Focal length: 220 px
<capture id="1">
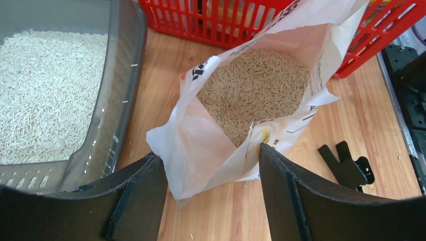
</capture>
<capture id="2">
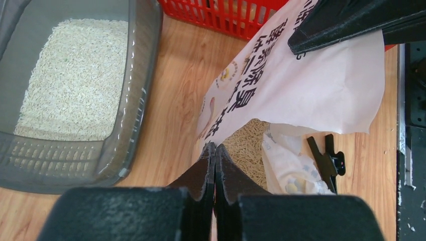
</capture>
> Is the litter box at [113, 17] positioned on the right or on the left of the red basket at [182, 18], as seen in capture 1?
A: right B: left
B
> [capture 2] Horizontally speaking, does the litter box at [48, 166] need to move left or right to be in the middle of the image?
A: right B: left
A
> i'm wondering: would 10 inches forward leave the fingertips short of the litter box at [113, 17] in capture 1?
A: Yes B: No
B
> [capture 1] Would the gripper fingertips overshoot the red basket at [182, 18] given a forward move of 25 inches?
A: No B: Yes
B
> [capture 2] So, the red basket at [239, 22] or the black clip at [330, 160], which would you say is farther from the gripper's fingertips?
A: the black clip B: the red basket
B
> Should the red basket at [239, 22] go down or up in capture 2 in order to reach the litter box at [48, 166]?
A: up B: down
B
